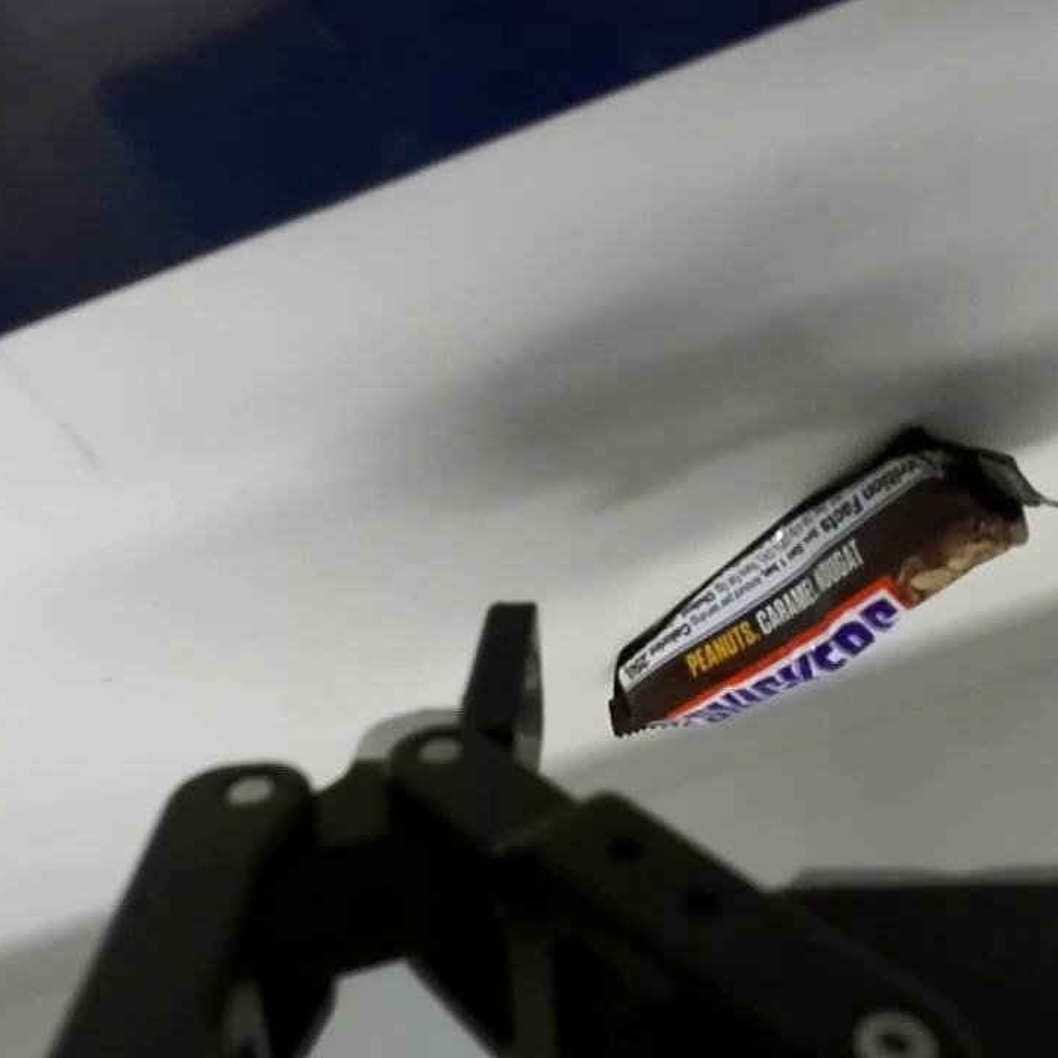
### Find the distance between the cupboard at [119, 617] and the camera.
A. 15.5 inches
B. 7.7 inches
B. 7.7 inches

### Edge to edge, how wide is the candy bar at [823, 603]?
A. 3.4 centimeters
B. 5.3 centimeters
A. 3.4 centimeters

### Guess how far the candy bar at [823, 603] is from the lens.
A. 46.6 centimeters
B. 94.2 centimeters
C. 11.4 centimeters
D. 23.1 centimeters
D. 23.1 centimeters

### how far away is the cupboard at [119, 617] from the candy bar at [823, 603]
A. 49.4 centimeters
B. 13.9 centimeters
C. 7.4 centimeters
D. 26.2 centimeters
B. 13.9 centimeters

